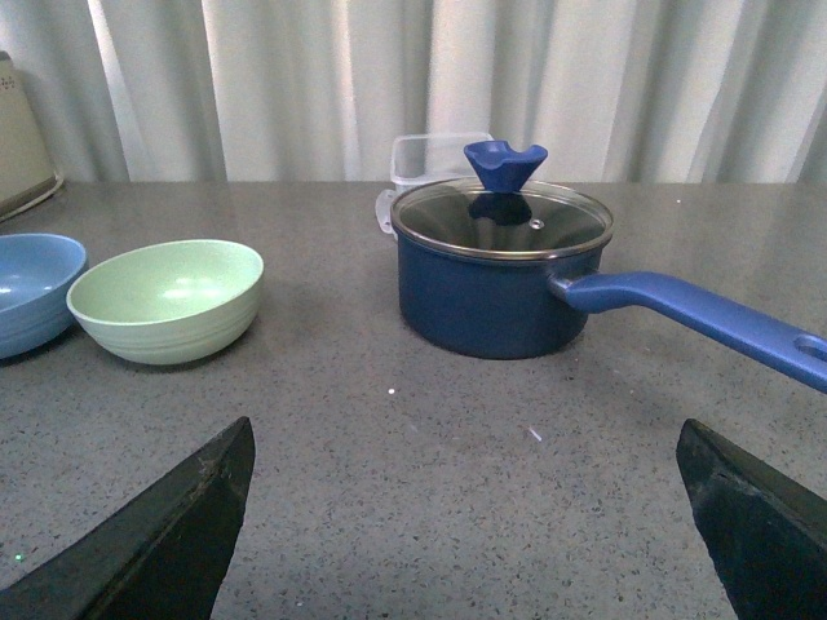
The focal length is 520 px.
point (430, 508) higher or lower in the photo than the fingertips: lower
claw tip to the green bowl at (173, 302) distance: 396 mm
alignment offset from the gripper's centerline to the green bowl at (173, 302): left 212 mm, down 137 mm
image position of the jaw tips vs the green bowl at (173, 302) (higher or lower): lower
